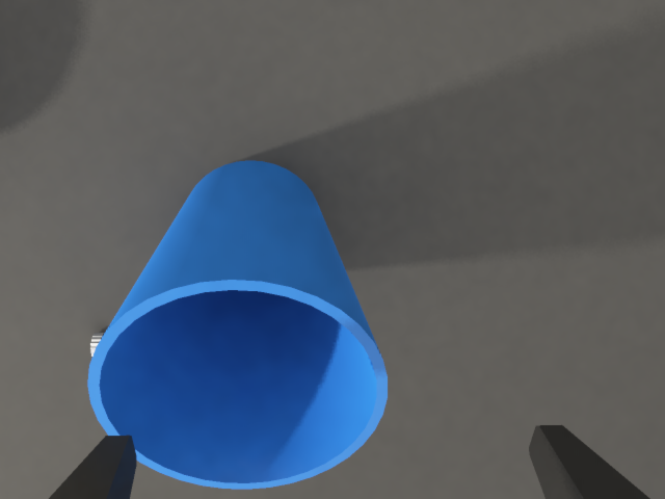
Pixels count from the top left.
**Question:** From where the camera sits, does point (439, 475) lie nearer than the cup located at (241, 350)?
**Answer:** no

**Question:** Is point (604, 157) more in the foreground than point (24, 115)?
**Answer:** no

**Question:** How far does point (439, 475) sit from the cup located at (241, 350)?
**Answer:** 18.4 cm

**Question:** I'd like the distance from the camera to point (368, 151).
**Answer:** 21.6 cm

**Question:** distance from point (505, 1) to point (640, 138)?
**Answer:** 8.0 cm

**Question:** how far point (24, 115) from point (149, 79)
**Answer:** 4.9 cm

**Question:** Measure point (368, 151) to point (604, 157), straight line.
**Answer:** 9.3 cm

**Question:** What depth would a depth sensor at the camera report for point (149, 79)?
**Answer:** 19.3 cm

